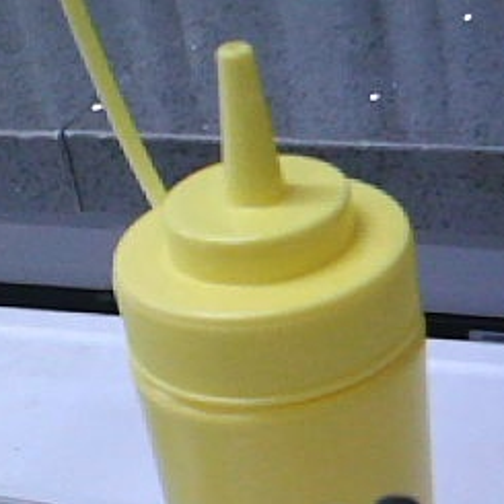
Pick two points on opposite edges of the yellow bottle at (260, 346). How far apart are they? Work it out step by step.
Real span: about 5.8 cm
Opposite edges: (135, 378), (421, 306)
Span in the image = sqrt((421 - 135)^2 + (378 - 306)^2) = 295 px
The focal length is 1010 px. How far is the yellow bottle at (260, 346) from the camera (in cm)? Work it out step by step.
Distance = focal length * real span / span in the image = 1010 * 5.8 / 295 = 19.9 cm
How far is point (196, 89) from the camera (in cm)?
48.0
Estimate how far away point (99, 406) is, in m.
0.436
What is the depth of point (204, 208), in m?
0.195
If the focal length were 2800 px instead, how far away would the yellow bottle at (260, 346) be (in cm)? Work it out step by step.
Distance = focal length * real span / span in the image = 2800 * 5.8 / 295 = 55.1 cm
